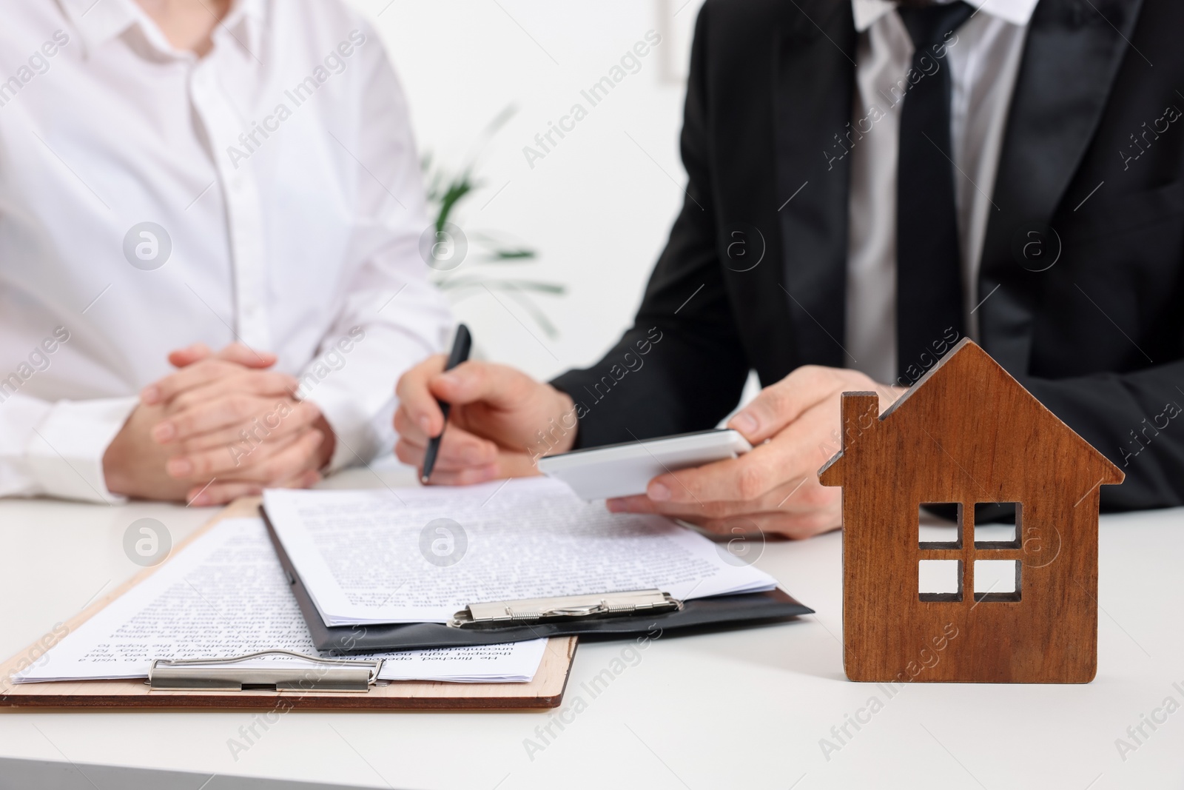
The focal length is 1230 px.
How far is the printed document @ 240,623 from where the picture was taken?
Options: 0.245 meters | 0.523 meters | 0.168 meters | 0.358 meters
0.523 meters

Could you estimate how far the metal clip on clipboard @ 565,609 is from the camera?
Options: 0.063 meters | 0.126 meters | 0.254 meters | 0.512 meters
0.512 meters

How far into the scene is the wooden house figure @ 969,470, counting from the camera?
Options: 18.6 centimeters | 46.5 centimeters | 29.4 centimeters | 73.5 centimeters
46.5 centimeters

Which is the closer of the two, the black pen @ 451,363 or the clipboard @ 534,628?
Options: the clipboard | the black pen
the clipboard

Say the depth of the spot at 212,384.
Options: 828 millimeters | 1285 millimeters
828 millimeters

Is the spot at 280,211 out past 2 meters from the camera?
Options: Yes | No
No

